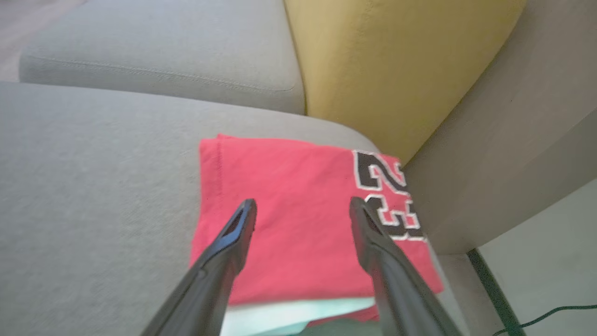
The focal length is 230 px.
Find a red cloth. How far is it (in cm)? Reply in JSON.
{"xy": [301, 180], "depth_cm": 20.4}
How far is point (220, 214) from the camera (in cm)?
17.9
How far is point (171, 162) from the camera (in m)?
0.24
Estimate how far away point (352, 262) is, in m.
0.18
